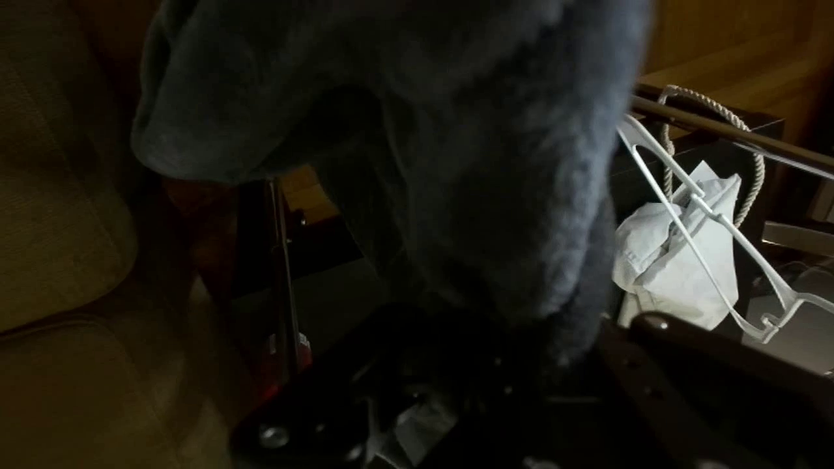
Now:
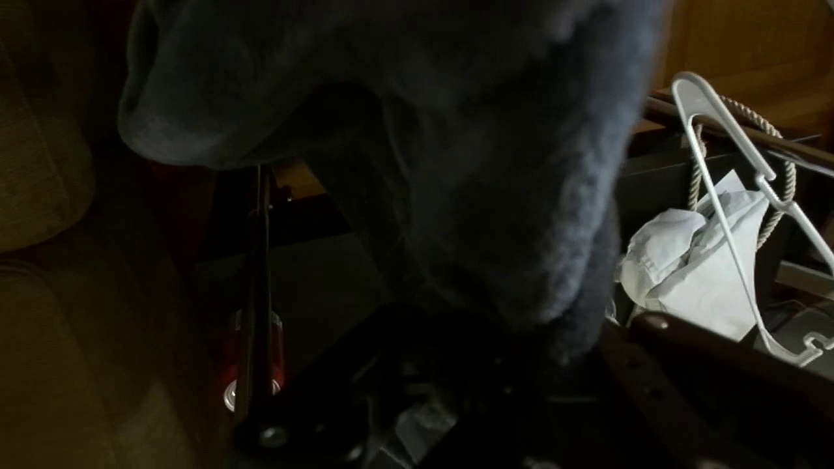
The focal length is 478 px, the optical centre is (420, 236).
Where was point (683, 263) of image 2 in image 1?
[664, 251]
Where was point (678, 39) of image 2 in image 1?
[654, 28]
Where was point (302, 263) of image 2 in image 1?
[321, 289]
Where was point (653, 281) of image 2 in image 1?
[637, 271]
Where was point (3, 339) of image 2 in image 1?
[80, 379]
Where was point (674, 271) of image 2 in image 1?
[655, 259]
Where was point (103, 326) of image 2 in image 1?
[158, 359]
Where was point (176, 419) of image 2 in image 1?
[227, 430]
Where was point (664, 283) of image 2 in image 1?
[648, 271]
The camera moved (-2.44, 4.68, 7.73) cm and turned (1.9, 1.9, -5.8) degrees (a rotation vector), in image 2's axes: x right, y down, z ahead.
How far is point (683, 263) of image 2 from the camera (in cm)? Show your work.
In image 1: (664, 251)
Lens distortion: small
Corrected for the turn = (664, 251) rotated by (-1.9, -1.9, 5.8) degrees = (641, 290)
Shift in x = 641 - 683 = -42 px
Pixels from centre = 641 - 420 = 221 px
Depth = (focal length * move right - pixels from centre * move ahead) / shift = (478 * (-2.44) - 221 * 7.73) / (-42) = (-1166.32 - 1708.33) / (-42) = -2874.65 / (-42) = 68.4 cm
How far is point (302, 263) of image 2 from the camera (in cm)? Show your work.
In image 1: (321, 289)
Lens distortion: small
Corrected for the turn = (321, 289) rotated by (-1.9, -1.9, 5.8) degrees = (298, 294)
Shift in y = 294 - 263 = 31 px
Pixels from centre = 294 - 236 = 58 px
Depth = (focal length * move down - pixels from centre * move ahead) / shift = (478 * 4.68 - 58 * 7.73) / 31 = (2237.04 - 448.34) / 31 = 1788.7 / 31 = 57.7 cm
